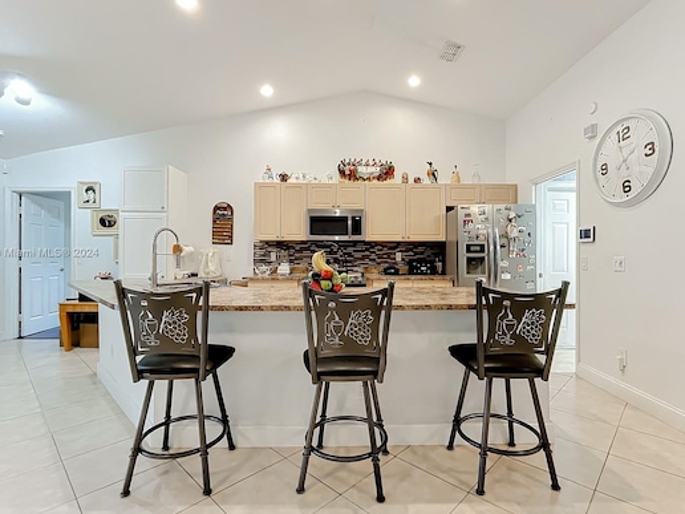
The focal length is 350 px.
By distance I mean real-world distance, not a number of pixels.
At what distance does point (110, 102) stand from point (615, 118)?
4.73 metres

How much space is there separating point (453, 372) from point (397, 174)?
3.24 meters

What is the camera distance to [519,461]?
188cm

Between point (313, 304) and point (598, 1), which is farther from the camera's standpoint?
point (598, 1)

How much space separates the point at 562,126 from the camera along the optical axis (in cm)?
344

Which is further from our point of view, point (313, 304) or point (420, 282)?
point (420, 282)

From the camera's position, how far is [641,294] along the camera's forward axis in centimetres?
252

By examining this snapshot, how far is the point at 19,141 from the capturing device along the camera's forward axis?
4230 mm

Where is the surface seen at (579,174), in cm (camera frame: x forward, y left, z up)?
(319, -219, 76)

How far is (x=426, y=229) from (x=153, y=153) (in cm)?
375

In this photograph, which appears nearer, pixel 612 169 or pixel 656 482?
pixel 656 482

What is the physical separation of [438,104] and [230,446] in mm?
4544

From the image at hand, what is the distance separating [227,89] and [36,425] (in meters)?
3.46

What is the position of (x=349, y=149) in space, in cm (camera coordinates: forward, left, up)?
(477, -11, 146)

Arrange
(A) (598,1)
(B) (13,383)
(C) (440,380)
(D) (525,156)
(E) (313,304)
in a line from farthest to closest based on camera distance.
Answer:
(D) (525,156) > (B) (13,383) > (A) (598,1) > (C) (440,380) > (E) (313,304)

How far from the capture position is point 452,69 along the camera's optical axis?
3733mm

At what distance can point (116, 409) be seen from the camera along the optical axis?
2.65 m

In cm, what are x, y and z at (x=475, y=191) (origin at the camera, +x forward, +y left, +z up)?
(441, -170, 83)

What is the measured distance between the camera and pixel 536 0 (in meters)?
2.55

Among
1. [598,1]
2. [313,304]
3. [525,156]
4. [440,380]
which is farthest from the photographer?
[525,156]

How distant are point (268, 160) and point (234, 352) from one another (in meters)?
3.38

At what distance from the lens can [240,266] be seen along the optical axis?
15.7 feet

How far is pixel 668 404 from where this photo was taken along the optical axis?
231 cm
